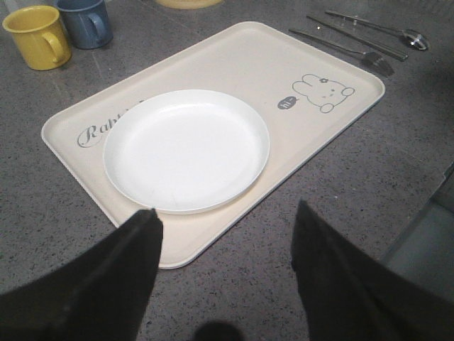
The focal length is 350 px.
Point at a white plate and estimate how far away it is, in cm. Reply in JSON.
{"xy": [186, 150], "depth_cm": 40.2}
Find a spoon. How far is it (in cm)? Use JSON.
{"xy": [415, 39], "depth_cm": 54.7}
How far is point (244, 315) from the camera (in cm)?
28.5
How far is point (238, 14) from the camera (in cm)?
62.9
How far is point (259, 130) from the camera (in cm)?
40.5
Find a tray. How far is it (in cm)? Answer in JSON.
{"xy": [308, 94], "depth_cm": 47.0}
